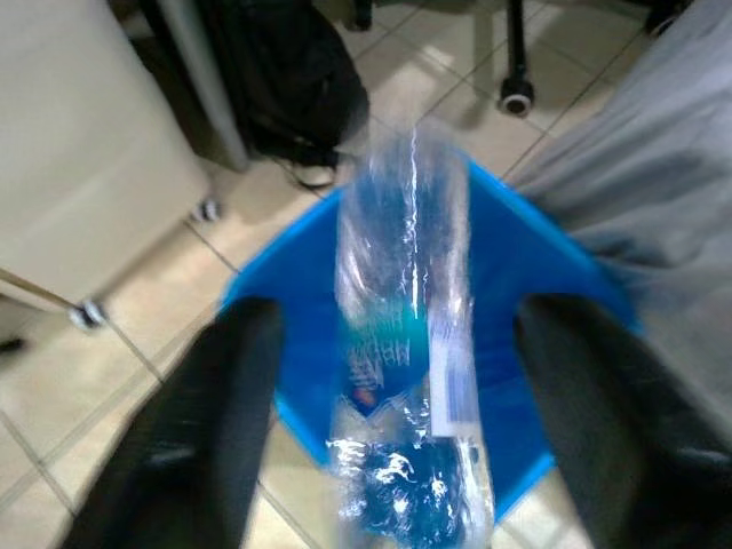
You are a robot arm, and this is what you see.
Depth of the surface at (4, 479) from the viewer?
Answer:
The estimated depth of the surface at (4, 479) from the camera is 69.6 centimetres.
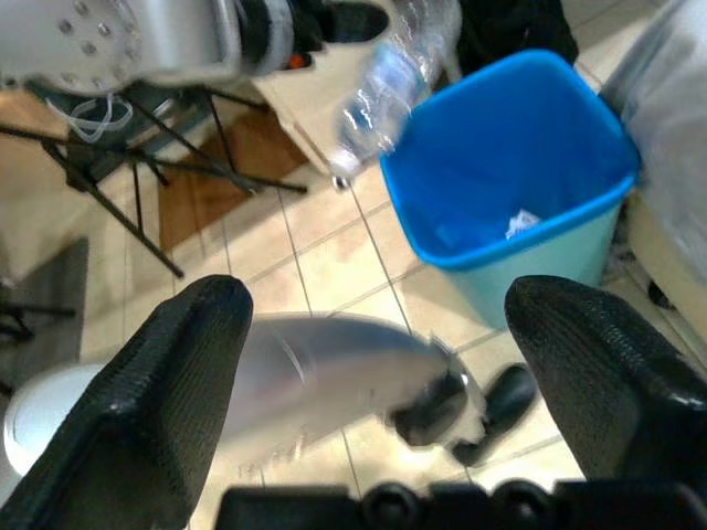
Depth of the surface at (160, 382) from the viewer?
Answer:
The estimated depth of the surface at (160, 382) from the camera is 6.4 centimetres.
